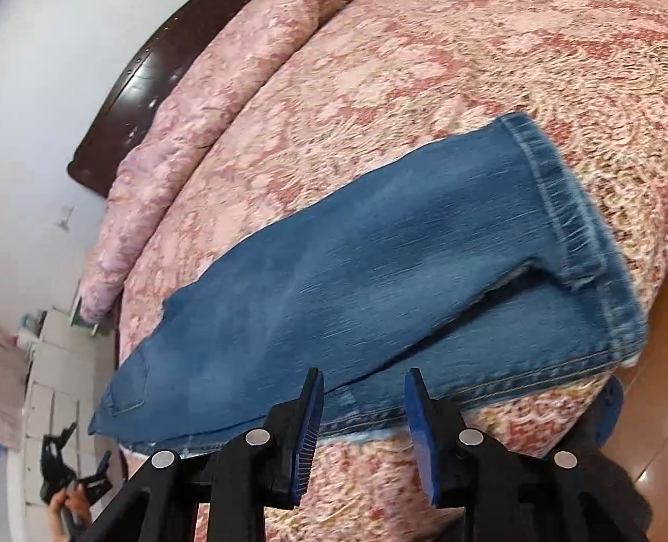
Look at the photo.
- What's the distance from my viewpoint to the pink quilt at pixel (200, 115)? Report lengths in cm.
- About 78.7 centimeters
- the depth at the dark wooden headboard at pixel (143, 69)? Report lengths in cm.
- About 135.5 centimeters
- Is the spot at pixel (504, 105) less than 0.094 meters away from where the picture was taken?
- Nope
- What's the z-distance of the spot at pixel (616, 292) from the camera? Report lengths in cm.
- About 10.9 centimeters
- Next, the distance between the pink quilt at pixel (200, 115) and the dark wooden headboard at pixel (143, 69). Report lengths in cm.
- About 121.7 centimeters
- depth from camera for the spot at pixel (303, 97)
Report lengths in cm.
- About 51.0 centimeters
